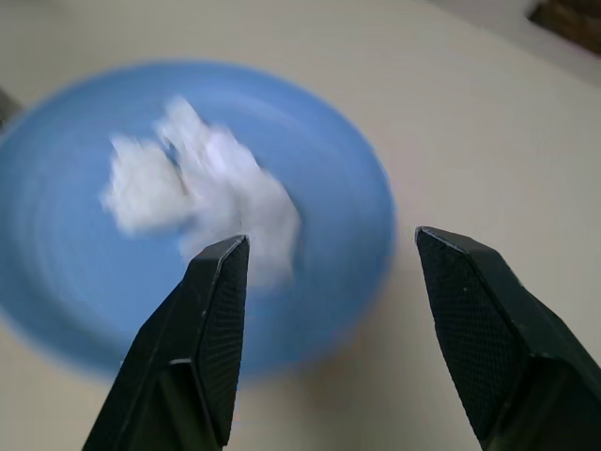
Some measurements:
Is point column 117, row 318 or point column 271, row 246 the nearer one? Point column 117, row 318
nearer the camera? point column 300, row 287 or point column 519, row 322 Point column 519, row 322
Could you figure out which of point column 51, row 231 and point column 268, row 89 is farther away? Point column 268, row 89
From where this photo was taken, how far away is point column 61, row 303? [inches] 6.1 inches
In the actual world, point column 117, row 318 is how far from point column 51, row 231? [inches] 2.2 inches
